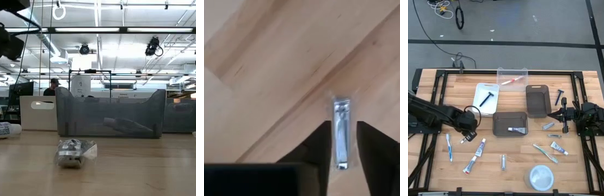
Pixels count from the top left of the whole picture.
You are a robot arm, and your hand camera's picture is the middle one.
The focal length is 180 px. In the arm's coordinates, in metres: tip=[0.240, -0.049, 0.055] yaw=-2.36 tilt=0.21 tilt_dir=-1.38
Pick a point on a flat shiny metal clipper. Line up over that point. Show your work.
Flat shiny metal clipper: at (342, 130)
Where the gripper would land: (332, 108)
Gap right in the picture ≈ 0.009 m
Gap up in the picture ≈ -0.023 m
Picture right, in the arm's axes = (cos(yaw), sin(yaw)) = (cos(-2.36), sin(-2.36)) = (-0.710, -0.704)
Picture up, in the arm's axes = (-sin(yaw), cos(yaw)) = (0.704, -0.710)
Move = gap right × picture right + gap up × picture up = 0.009 × (-0.710, -0.704) + (-0.023) × (0.704, -0.710) = (-0.023, 0.010) m
New position = tip + move = (0.240, -0.049) + (-0.023, 0.010) = (0.217, -0.039) m
Distance to move = √((-0.023)² + 0.010²) = 0.025 m
Already lined up (within 0.02 m)? 0.025 ≥ 0.02, so no
